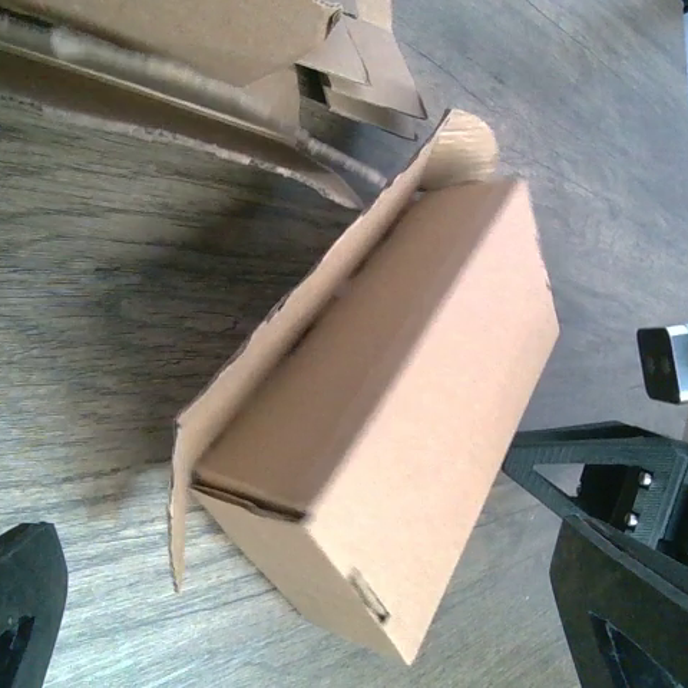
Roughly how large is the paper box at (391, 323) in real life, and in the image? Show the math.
Actual span ≈ 21.2 cm
Edge pixels: (275, 587), (481, 121)
Apparent span = √((481 − 275)² + (587 − 121)²) = 510 px
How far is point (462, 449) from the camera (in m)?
0.215
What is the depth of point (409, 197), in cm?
24.7
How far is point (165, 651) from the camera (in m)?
0.192
